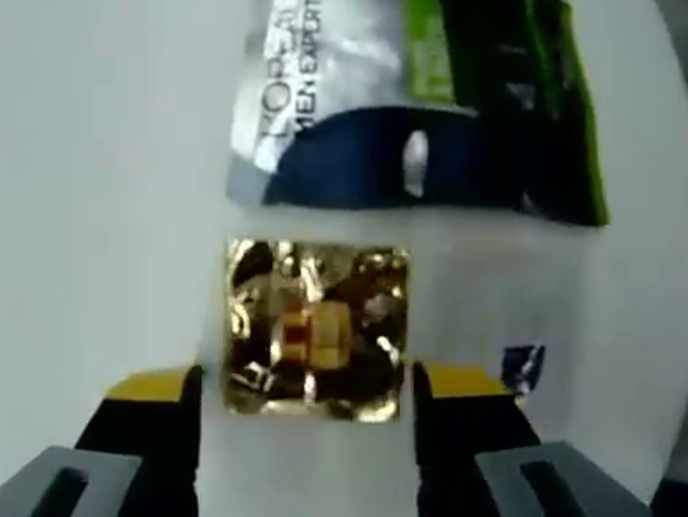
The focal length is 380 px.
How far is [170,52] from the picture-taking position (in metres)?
0.123

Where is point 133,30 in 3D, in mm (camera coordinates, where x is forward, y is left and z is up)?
(121, 90, 97)

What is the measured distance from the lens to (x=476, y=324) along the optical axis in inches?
5.26

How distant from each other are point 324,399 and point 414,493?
6.1 centimetres

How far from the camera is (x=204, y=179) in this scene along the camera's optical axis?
12.5 cm

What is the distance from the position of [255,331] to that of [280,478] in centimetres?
6.2

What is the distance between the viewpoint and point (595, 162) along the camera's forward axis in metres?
0.140

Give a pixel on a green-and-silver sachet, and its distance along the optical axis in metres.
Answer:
(427, 100), 0.128 metres

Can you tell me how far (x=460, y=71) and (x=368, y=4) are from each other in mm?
48

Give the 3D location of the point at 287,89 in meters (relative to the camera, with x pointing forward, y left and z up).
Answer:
(0.127, 0.020, 0.062)

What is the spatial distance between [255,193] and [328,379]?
0.229ft

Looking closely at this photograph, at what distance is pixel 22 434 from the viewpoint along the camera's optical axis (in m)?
0.115

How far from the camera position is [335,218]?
0.128 metres

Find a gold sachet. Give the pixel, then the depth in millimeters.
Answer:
(317, 324), 127 millimeters

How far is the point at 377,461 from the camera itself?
0.430 feet

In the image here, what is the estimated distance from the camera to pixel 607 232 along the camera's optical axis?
0.142m
